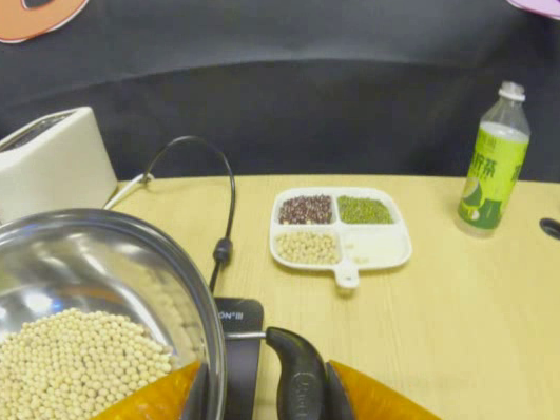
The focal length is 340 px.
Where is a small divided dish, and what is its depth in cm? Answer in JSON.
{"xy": [371, 242], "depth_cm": 36.4}
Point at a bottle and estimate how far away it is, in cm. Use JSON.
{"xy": [503, 126], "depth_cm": 27.9}
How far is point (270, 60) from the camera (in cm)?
50.0
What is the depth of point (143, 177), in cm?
52.4
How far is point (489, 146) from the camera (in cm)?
30.0
